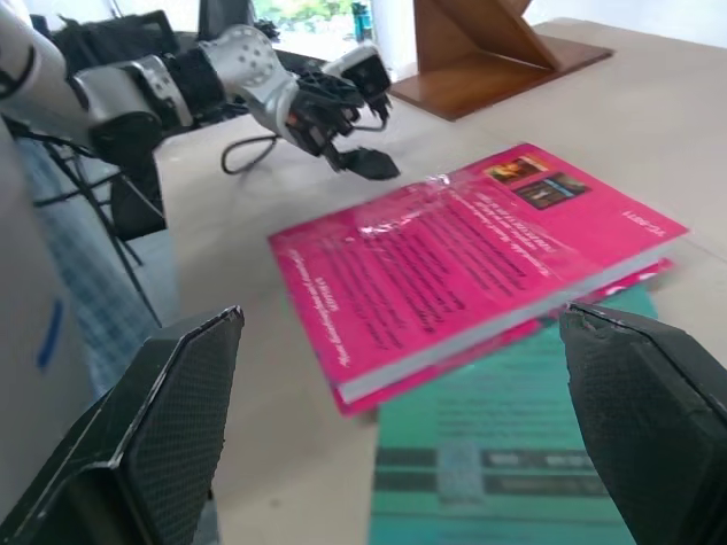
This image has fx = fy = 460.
- From the spot at [679, 481], how far is the spot at [530, 34], in centimeters?
- about 63.8 centimetres
- what depth is the spot at [530, 34] at
[centimeters]
- about 57.9 centimetres
- How much distance separates the camera from the spot at [673, 247], in centimeters?
- about 30.7 centimetres
- What distance is there between the spot at [673, 247] and the spot at [55, 130], in centimeters?
- about 48.2 centimetres
- For this image, determine the depth of the spot at [565, 185]. [centimeters]
- about 36.8 centimetres
- How far into the scene is the spot at [55, 130], counting from the camera, in centimeters?
- about 37.0 centimetres
